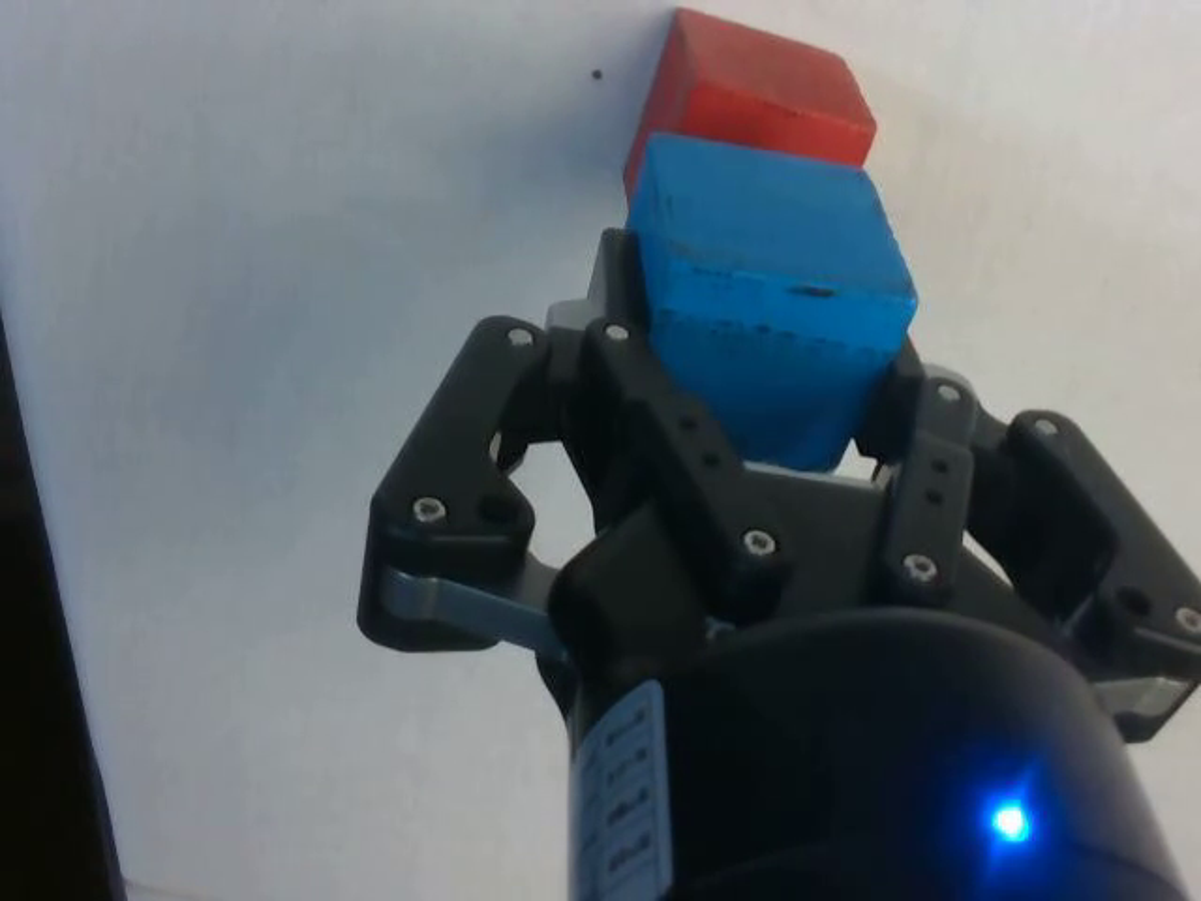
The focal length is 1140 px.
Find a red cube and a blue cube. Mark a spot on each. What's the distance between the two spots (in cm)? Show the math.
Red cube: at (744, 85), depth ≈ 27.0 cm
Blue cube: at (781, 299), depth ≈ 19.1 cm
Gap across the image ≈ 6.2 cm
Depth gap = 27.0 - 19.1 = 7.9 cm
Total distance = √(gap across the image² + depth gap²) = √(6.2² + 7.9²) = 10.0 cm
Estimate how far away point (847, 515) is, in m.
0.156
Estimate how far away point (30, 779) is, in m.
0.515
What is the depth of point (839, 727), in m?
0.109
